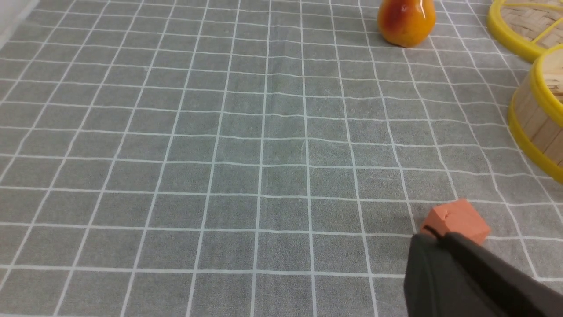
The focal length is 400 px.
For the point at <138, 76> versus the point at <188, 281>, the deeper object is the point at <138, 76>.
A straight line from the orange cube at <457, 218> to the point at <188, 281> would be 8.9 inches long.
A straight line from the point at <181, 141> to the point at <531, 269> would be 13.7 inches long.
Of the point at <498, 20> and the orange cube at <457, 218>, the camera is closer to the orange cube at <457, 218>.
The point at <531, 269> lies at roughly 13.6 inches from the camera.
